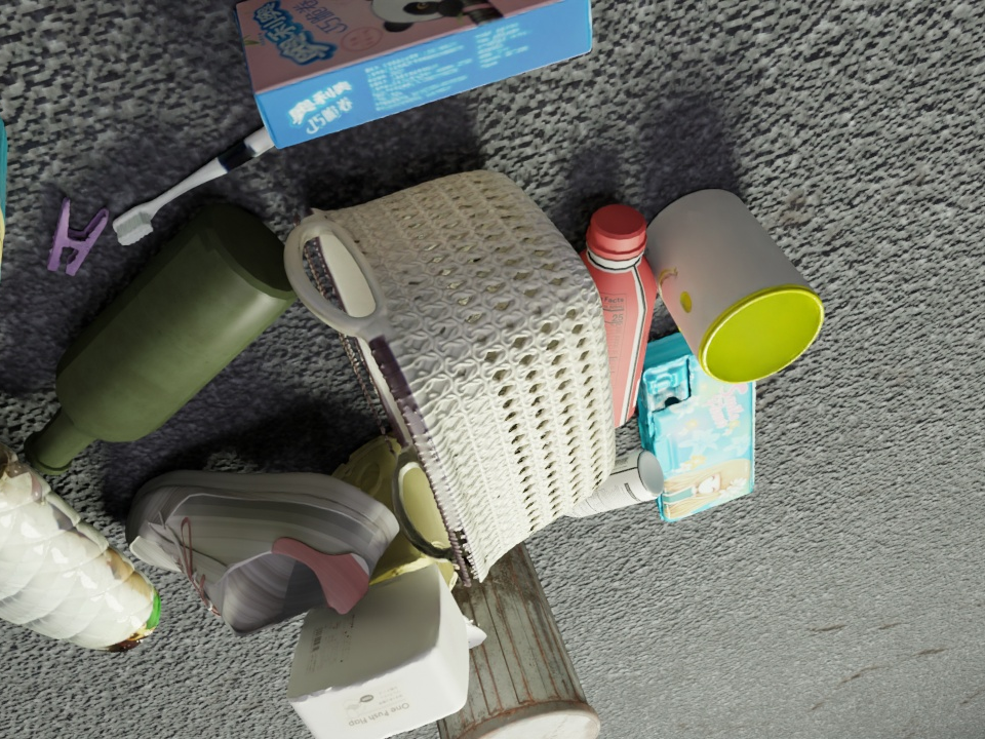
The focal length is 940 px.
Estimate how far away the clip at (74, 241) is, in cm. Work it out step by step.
Edges: (69, 198), (50, 271)
True size ≈ 4.1 cm
Size in pixels = √((69 - 50)² + (271 - 198)²) = 75 px
Depth = focal length · true size / size in pixels = 940 · 4.1 / 75 = 51.4 cm
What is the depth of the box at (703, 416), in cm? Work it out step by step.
Edges: (676, 332), (676, 521)
True size ≈ 15.9 cm
Size in pixels = 521 - 332 = 189 px
Depth = focal length · true size / size in pixels = 940 · 15.9 / 189 = 79.1 cm
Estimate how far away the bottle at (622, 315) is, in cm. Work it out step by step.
Edges: (599, 208), (633, 415)
True size ≈ 14.4 cm
Size in pixels = √((633 - 599)² + (415 - 208)²) = 210 px
Depth = focal length · true size / size in pixels = 940 · 14.4 / 210 = 64.5 cm
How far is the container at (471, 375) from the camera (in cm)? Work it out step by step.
Edges: (379, 197), (573, 509)
True size ≈ 22.1 cm
Size in pixels = √((573 - 379)² + (509 - 197)²) = 367 px
Depth = focal length · true size / size in pixels = 940 · 22.1 / 367 = 56.6 cm
